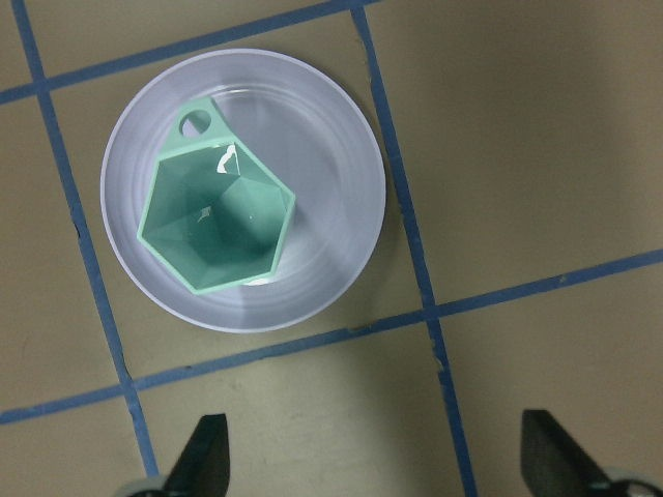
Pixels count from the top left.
Judging from the image, how far is the surface at (409, 263) from the surface at (203, 286)? Answer in meters. Answer in a sentence.
In the real scene, the surface at (409, 263) and the surface at (203, 286) are separated by 0.163 m, point to point.
Give the depth of the surface at (447, 136) relative to the camera. Answer in meters. Answer in a sentence.
The image puts the surface at (447, 136) at a depth of 0.359 m.
What depth would a depth sensor at the camera report for the surface at (203, 286)? Answer in meters. Answer in a sentence.
In camera coordinates, the surface at (203, 286) has a depth of 0.269 m.
